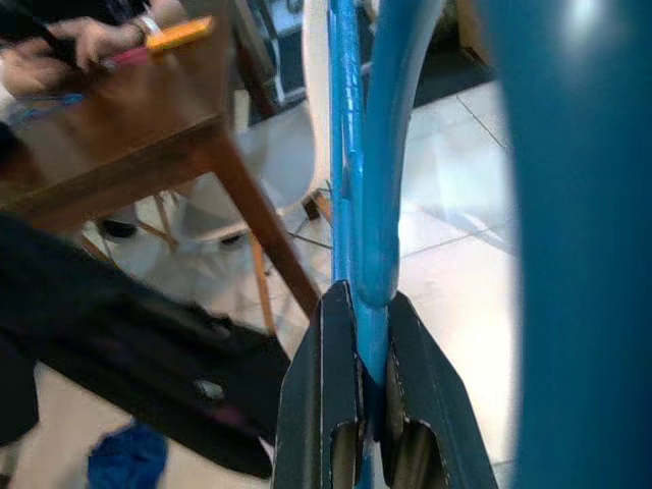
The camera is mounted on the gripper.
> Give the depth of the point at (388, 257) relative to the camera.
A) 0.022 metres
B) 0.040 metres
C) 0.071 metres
C)
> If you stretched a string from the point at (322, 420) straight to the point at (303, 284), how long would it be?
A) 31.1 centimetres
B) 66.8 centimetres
B)
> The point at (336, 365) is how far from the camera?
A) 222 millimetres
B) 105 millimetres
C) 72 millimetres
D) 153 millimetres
C)
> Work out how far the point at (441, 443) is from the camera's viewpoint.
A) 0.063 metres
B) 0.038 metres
A)
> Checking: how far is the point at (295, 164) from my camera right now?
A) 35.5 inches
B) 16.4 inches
A)
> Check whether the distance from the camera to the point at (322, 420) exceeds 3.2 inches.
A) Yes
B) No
B)
